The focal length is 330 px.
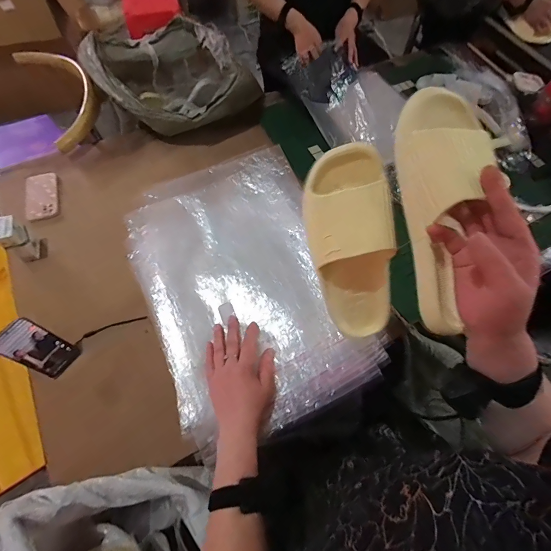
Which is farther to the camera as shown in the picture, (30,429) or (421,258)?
(30,429)

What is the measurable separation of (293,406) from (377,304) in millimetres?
202

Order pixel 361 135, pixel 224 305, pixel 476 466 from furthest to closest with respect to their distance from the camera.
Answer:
1. pixel 361 135
2. pixel 224 305
3. pixel 476 466

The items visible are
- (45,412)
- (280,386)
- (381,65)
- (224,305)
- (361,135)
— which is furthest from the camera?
(381,65)

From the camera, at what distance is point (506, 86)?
1.28m

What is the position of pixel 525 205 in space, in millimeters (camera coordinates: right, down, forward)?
(816, -229, 1031)

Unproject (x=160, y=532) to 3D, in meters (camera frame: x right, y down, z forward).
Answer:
(-0.223, 0.502, 0.661)

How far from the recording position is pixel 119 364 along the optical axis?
755 mm

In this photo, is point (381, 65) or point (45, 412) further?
point (381, 65)

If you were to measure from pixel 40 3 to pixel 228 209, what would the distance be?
195.8cm

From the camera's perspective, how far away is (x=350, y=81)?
40.31 inches

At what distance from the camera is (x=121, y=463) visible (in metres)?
0.67

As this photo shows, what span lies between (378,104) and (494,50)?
0.65 metres

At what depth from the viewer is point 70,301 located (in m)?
0.83

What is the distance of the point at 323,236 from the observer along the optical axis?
15.10 inches

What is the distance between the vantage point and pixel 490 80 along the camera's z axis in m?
1.34

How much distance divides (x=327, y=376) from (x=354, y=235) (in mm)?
250

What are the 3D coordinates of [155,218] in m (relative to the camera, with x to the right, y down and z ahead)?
(-0.221, -0.107, 0.613)

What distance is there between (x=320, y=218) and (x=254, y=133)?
0.90 m

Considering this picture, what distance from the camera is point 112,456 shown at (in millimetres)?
678

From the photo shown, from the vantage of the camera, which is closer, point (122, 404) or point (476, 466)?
point (476, 466)

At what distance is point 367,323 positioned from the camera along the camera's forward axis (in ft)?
1.49

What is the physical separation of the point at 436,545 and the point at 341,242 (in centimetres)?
27.3
